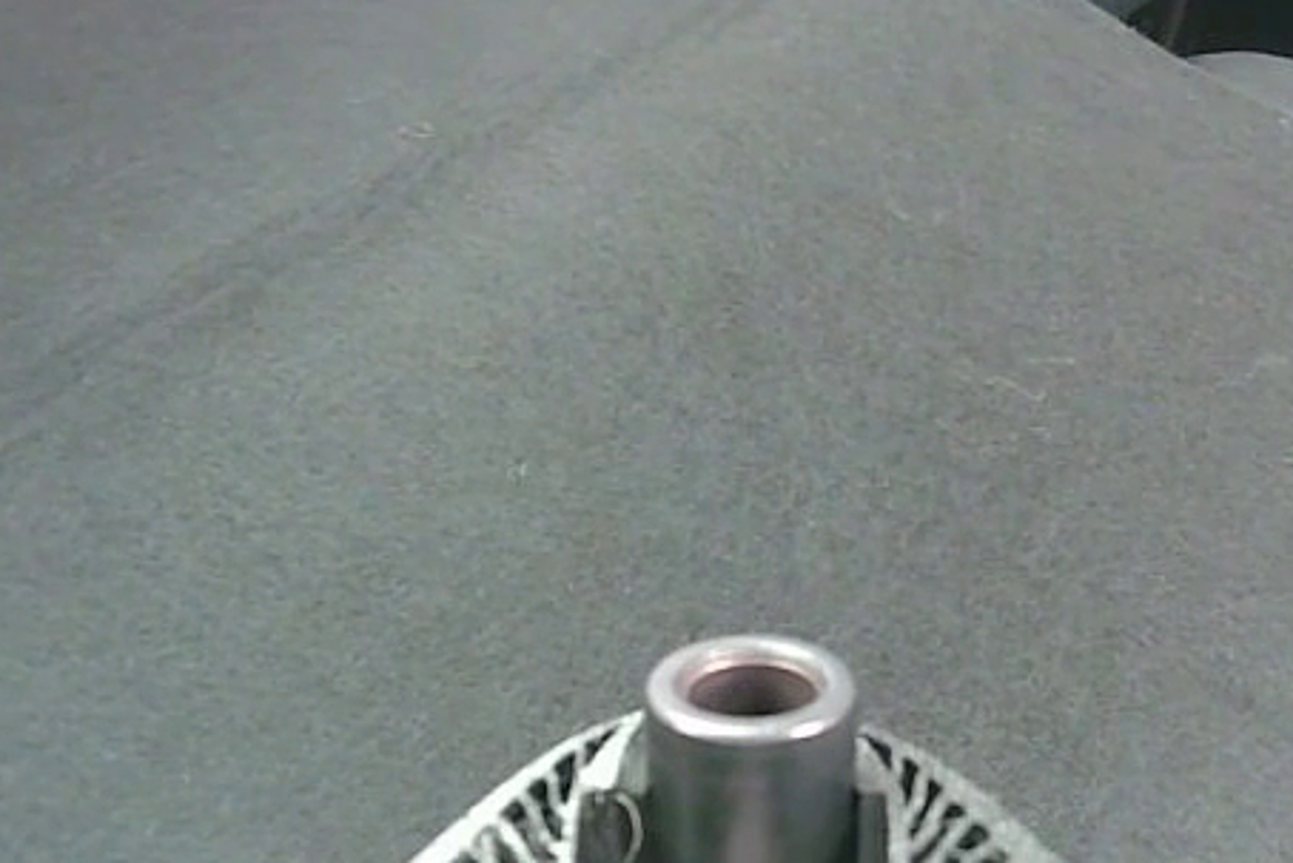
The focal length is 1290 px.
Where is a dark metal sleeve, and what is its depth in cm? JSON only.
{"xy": [747, 853], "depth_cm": 11.6}
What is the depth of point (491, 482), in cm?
25.8
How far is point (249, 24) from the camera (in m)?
0.34
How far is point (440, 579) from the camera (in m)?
0.24
